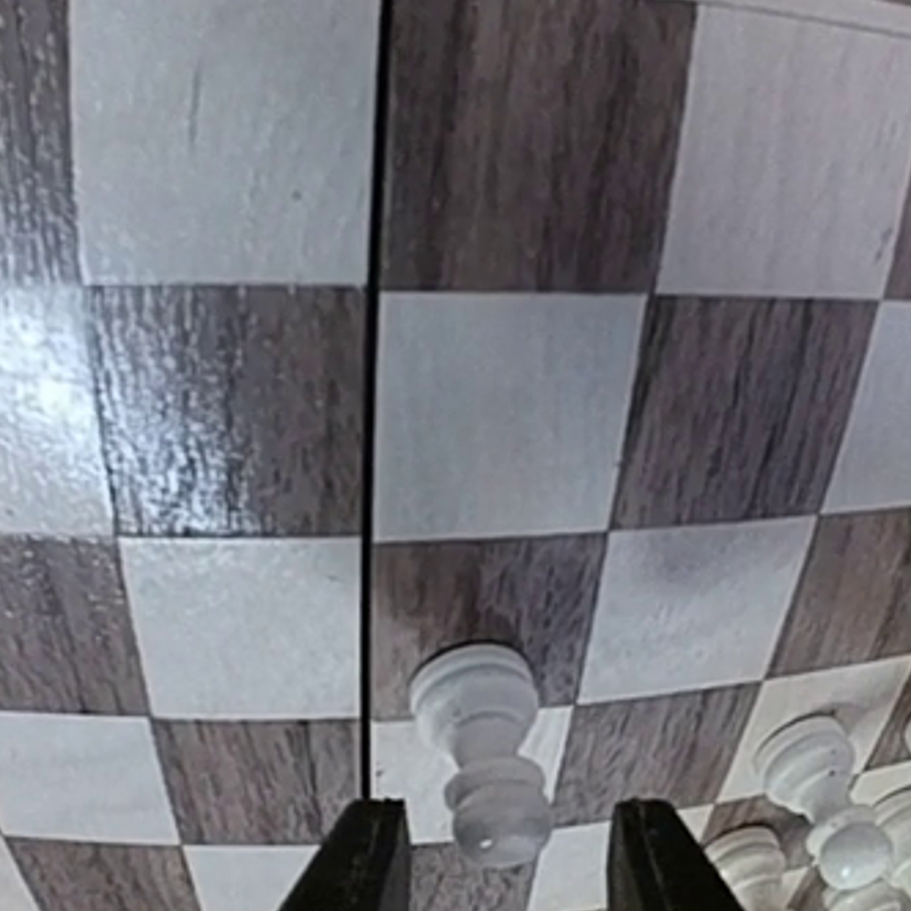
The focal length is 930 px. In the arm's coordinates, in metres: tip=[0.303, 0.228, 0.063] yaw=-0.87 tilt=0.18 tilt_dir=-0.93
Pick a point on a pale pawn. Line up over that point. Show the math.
Pale pawn: at (487, 744)
Going straight down, the gripper lands at: (504, 833)
Gap right in the picture ≈ 0.000 m
Gap up in the picture ≈ 0.001 m
Picture right, in the arm's axes = (cos(yaw), sin(yaw)) = (cos(-0.87), sin(-0.87)) = (0.645, -0.764)
Picture up, in the arm's axes = (-sin(yaw), cos(yaw)) = (0.764, 0.645)
Move = gap right × picture right + gap up × picture up = 0.000 × (0.645, -0.764) + 0.001 × (0.764, 0.645) = (0.001, 0.001) m
New position = tip + move = (0.303, 0.228) + (0.001, 0.001) = (0.304, 0.229) m
Length of the move = √(0.001² + 0.001²) = 0.001 m
Lined up before the move (within 0.02 m)? 0.001 < 0.02, so yes
